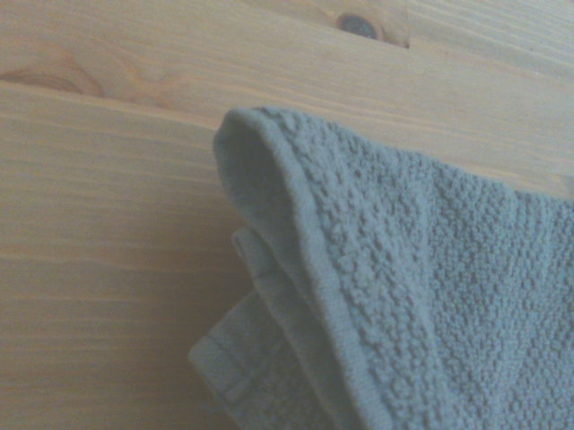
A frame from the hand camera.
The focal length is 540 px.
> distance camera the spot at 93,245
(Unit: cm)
Roughly 16.4 centimetres.
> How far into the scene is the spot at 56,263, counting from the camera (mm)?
Depth: 158 millimetres.
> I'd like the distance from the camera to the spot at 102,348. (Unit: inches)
About 6.3 inches from the camera.
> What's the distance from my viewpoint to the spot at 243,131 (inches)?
Its depth is about 5.6 inches.
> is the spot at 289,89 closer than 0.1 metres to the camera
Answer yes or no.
no
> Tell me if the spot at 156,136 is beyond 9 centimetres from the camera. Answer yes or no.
yes
